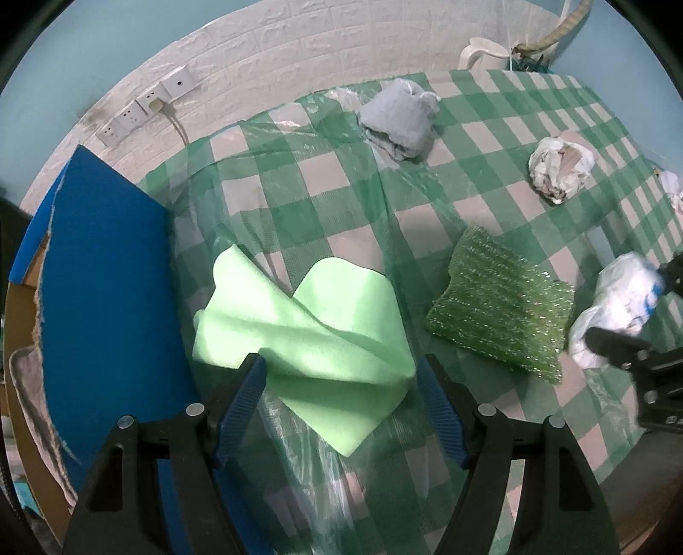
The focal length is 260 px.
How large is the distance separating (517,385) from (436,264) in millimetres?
98

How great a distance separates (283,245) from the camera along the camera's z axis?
0.16 meters

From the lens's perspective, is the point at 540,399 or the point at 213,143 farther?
the point at 213,143

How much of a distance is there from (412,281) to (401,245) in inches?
0.96

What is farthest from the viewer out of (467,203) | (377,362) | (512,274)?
(467,203)

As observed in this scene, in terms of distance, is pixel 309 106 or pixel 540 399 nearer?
pixel 540 399

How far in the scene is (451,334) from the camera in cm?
14.0

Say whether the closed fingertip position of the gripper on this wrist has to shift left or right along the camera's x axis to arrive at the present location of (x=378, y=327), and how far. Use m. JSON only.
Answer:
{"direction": "right", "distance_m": 0.021}

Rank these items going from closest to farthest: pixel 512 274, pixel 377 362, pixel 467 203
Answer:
pixel 377 362, pixel 512 274, pixel 467 203

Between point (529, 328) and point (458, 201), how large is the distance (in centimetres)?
10.2

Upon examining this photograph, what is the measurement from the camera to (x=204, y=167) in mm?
180

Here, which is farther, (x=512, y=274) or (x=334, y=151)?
(x=334, y=151)

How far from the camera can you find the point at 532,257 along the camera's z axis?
15.6 cm

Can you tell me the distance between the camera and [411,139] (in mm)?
146

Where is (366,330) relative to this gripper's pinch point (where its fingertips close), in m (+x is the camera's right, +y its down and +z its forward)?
(0.014, -0.012, 0.007)

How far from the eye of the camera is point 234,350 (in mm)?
123

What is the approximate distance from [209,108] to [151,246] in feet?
2.12

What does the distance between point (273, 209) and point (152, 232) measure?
0.10m

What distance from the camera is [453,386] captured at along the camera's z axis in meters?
0.08

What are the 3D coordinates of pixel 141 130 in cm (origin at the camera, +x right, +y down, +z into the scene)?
(-56.7, -45.1, 48.4)

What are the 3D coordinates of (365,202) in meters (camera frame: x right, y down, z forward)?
(0.017, -0.058, 0.170)

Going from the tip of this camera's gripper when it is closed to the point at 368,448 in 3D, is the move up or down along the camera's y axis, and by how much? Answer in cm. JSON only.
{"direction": "down", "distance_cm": 5.3}

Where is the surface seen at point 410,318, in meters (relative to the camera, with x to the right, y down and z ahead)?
(0.042, 0.018, 0.149)

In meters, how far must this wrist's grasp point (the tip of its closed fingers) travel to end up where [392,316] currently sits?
0.04

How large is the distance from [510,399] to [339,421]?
0.11m

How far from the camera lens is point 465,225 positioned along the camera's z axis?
0.540 feet

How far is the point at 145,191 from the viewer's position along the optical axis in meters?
0.20
